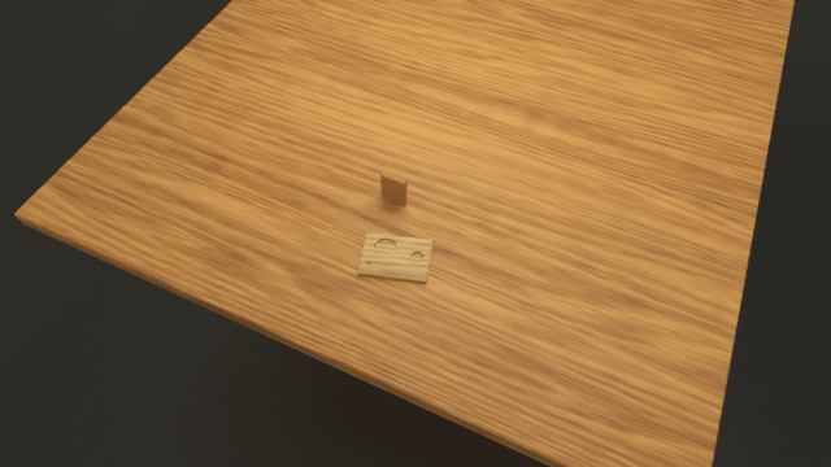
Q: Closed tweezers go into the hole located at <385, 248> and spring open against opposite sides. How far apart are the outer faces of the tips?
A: 34 mm
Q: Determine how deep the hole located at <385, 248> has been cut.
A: 5 mm
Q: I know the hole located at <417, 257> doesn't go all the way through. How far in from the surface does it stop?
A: 6 mm
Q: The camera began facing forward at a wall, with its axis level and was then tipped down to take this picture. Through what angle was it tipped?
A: 57 deg
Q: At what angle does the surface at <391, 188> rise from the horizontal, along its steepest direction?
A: 90 deg
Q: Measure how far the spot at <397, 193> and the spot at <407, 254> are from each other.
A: 99 mm
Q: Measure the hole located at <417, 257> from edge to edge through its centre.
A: 20 mm
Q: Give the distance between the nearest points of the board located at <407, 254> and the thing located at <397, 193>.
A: 59 mm
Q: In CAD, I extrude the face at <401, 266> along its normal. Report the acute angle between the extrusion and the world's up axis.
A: 0 deg
